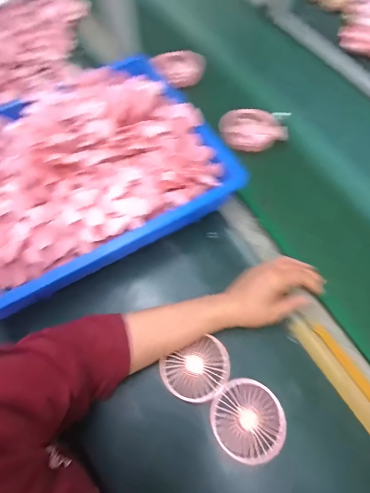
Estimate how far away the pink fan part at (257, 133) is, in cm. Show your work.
Endpoints: (219, 130), (288, 130)
True size ≈ 13.0 cm
Size in pixels = 288 - 219 = 69 px
Focal length ≈ 290 px
Depth = focal length · true size / size in pixels = 290 · 13.0 / 69 = 54.6 cm
